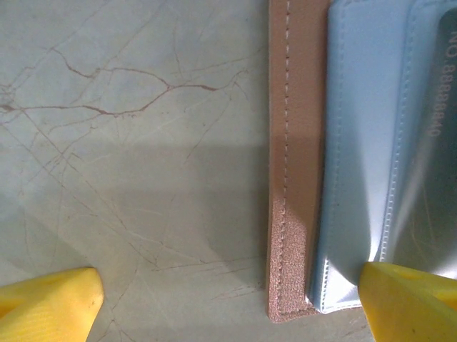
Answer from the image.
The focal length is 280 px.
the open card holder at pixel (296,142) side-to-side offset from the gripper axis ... Right: 2 centimeters
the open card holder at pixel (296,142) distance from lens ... 8 centimeters
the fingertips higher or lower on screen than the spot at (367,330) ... Higher
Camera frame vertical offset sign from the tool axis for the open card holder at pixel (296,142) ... Up
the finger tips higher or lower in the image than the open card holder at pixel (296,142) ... Lower
